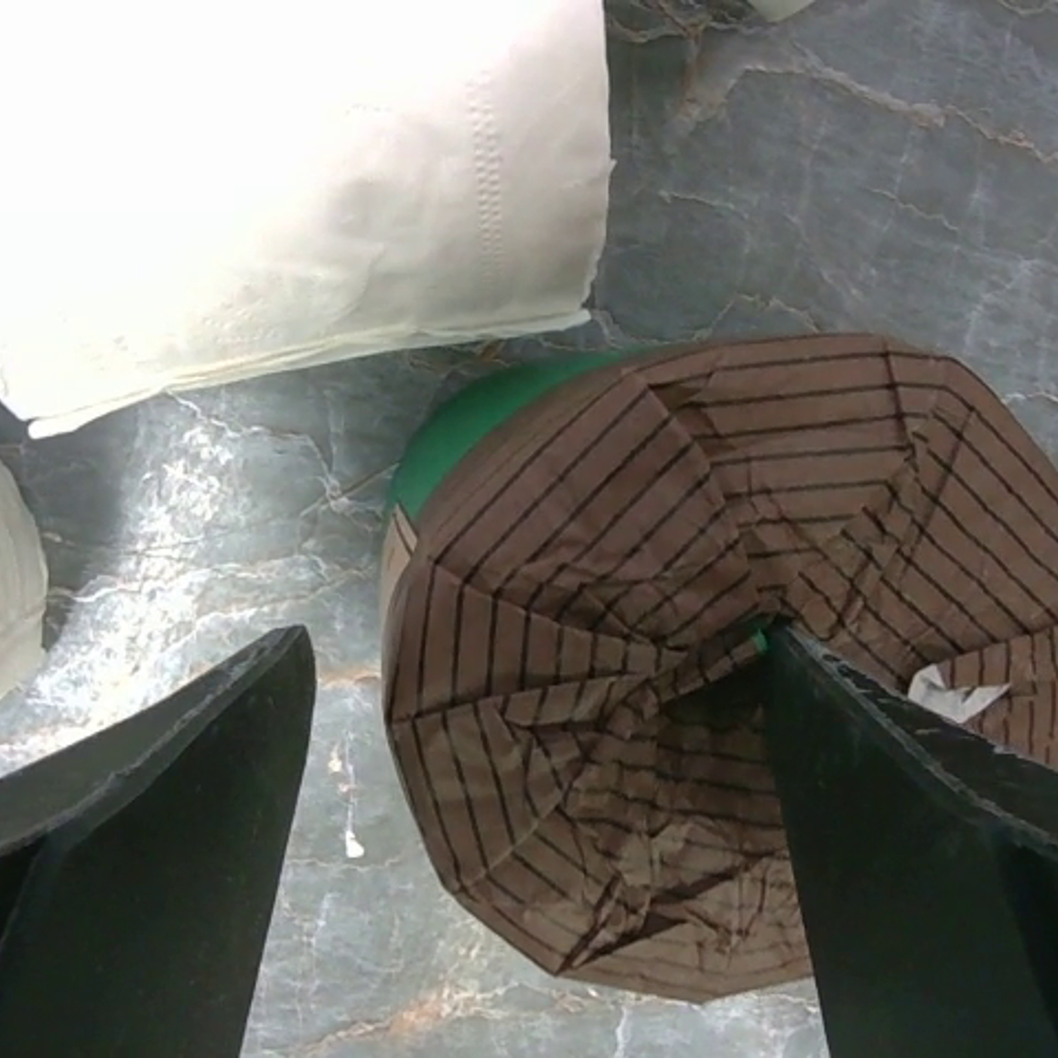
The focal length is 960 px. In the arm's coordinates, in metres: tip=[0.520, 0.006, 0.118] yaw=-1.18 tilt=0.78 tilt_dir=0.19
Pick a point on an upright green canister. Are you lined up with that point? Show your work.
Upright green canister: at (702, 640)
Spot straight below the gripper: (535, 650)
Offset right in the picture ≈ 0.021 m
Offset up in the picture ≈ 0.004 m
Picture right, in the arm's axes = (cos(yaw), sin(yaw)) = (cos(-1.18), sin(-1.18)) = (0.381, -0.925)
Picture up, in the arm's axes = (-sin(yaw), cos(yaw)) = (0.925, 0.381)
Move = offset right × picture right + offset up × picture up = 0.021 × (0.381, -0.925) + 0.004 × (0.925, 0.381) = (0.012, -0.018) m
New position = tip + move = (0.520, 0.006) + (0.012, -0.018) = (0.532, -0.012) m
Distance to move = √(0.012² + (-0.018)²) = 0.022 m
Lined up (within 0.02 m)? 0.022 ≥ 0.02, so no
